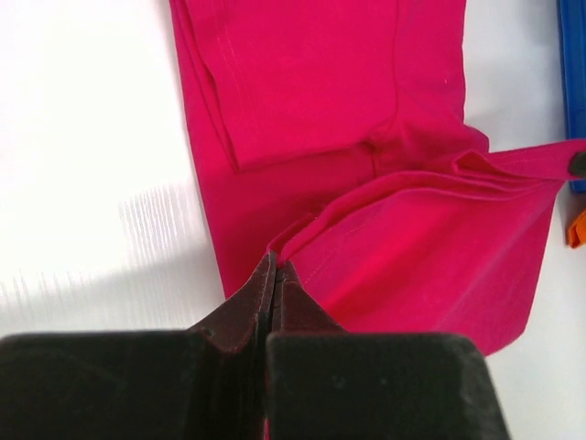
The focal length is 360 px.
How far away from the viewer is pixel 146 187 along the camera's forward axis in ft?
0.680

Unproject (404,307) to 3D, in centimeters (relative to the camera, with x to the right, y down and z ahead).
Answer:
(7.1, 5.4, 23.4)

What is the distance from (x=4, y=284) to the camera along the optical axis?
18.3 cm

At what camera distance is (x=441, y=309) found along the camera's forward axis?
0.812 feet

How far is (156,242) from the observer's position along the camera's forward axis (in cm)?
20.9

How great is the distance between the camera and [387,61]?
0.261 metres

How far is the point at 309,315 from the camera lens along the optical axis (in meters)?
0.088

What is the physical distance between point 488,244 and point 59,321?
0.272 m

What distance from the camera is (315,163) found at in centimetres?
24.2

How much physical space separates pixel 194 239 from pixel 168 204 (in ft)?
0.084

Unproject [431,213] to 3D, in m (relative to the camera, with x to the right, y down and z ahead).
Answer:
(0.089, -0.007, 0.232)

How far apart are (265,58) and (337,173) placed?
0.288 ft

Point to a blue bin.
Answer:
(572,92)

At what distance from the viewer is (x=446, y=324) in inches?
10.25

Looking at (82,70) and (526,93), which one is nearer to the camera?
(82,70)

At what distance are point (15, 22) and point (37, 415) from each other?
22.9 centimetres

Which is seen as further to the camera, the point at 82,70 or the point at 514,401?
the point at 514,401
